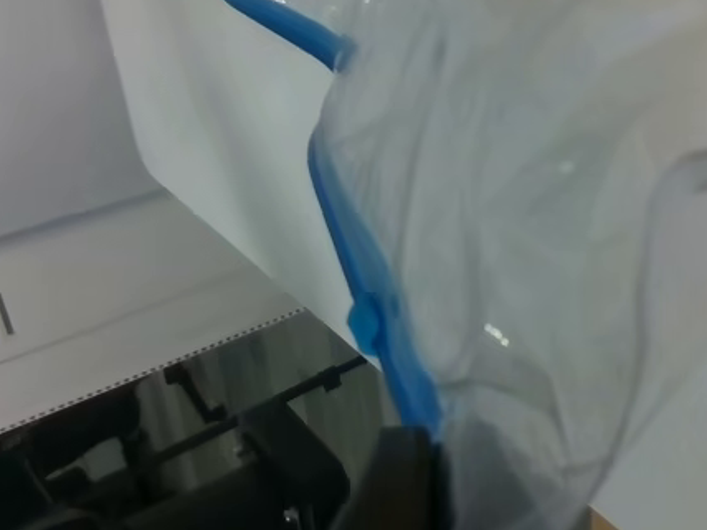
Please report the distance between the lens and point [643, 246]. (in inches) The depth is 12.6 in.
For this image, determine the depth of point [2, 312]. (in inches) I'd say 52.7 in.
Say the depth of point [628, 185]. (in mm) Roughly 317 mm.
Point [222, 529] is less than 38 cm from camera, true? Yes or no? no
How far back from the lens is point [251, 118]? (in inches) That's 22.7 in.
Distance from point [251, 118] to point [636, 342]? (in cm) I get 30.4 cm.
